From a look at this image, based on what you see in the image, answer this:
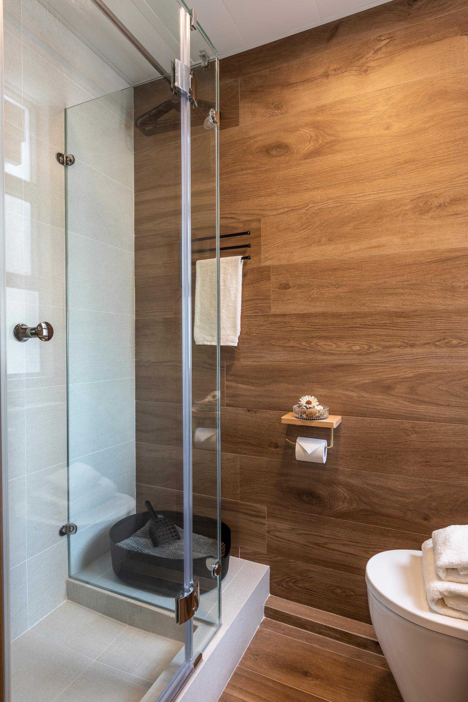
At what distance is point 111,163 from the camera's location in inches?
41.4

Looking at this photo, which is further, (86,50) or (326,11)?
(326,11)

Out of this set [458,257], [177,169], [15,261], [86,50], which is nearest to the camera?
[15,261]

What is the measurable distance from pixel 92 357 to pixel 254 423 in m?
0.97

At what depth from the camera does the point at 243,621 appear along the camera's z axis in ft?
4.84

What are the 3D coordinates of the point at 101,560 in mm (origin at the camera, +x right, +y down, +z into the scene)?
(-352, 558, 1026)

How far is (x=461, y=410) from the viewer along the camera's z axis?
56.3 inches

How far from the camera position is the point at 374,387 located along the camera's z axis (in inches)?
61.8

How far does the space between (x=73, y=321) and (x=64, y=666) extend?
782mm

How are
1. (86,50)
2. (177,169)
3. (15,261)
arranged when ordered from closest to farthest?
(15,261) < (86,50) < (177,169)

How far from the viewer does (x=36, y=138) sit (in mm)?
830

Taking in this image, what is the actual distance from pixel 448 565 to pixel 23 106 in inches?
60.0

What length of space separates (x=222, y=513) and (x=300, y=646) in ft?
2.01

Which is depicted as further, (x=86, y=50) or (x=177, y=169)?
(x=177, y=169)

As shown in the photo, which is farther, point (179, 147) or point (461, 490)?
point (461, 490)

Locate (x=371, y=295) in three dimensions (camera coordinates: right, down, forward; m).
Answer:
(0.56, -0.22, 1.57)

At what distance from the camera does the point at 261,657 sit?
1.46 metres

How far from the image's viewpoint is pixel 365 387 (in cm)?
159

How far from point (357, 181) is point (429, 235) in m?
0.37

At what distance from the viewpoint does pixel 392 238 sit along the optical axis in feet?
5.03

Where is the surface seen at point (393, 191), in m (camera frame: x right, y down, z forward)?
(0.63, -0.63, 1.53)

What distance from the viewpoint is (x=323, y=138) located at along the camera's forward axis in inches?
64.9

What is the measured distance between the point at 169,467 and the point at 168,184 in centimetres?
84
